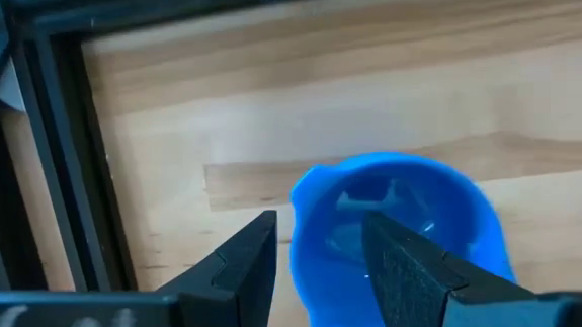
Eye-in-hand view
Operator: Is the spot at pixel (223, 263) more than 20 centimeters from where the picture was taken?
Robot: Nope
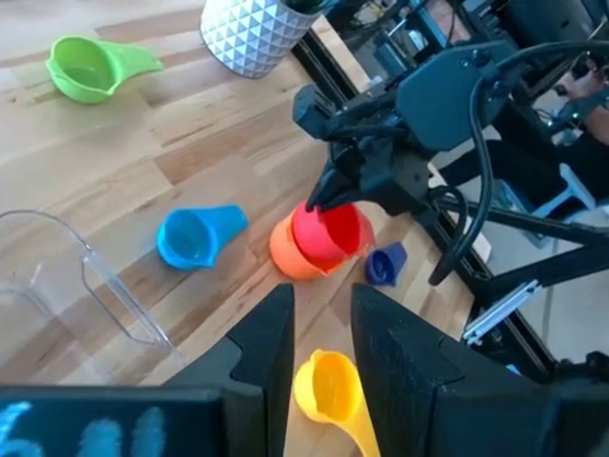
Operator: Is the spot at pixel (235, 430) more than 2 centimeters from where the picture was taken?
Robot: Yep
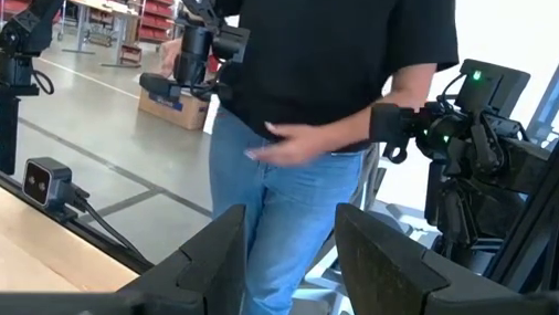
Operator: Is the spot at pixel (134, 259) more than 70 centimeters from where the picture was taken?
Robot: Nope
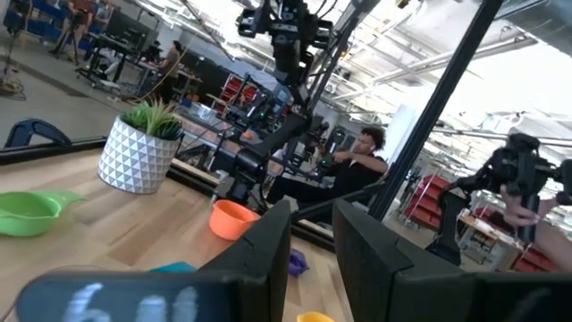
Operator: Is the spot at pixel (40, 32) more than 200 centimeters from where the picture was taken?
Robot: Yep
